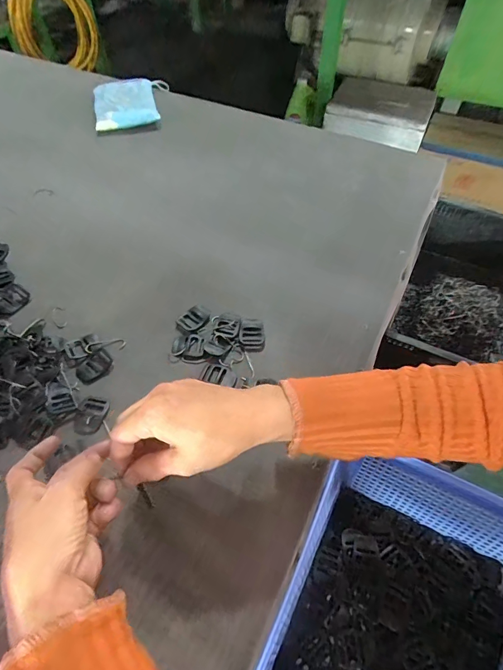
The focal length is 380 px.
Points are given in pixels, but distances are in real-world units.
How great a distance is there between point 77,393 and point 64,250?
0.731 feet

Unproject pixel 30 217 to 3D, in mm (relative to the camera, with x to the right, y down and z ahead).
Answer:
(-323, -171, 555)

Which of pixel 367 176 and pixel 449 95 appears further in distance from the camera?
pixel 449 95

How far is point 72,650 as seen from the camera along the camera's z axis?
19.7cm

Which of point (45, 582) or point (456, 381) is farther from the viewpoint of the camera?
point (456, 381)

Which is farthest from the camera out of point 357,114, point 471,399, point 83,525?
point 357,114

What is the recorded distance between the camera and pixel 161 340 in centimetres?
44.4

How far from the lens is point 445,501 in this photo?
39.5 centimetres

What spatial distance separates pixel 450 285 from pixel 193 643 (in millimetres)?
613

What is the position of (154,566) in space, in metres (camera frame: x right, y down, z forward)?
(-0.080, 0.190, 0.311)

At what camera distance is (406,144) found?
1572 millimetres

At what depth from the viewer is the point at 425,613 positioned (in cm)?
38.4

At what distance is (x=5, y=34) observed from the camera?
1.69m

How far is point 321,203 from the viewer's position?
638 millimetres

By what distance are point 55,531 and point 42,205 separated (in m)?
0.52

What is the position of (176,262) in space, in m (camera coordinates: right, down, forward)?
(-0.098, -0.094, 0.496)

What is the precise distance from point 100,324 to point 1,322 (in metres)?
0.11

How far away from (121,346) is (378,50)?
1.99m

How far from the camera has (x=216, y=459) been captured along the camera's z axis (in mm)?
264

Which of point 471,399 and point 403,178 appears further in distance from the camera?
point 403,178

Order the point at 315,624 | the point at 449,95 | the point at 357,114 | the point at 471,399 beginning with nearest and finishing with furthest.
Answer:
the point at 471,399 → the point at 315,624 → the point at 357,114 → the point at 449,95

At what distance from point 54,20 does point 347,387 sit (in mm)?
2701

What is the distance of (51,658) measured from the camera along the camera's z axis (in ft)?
0.63
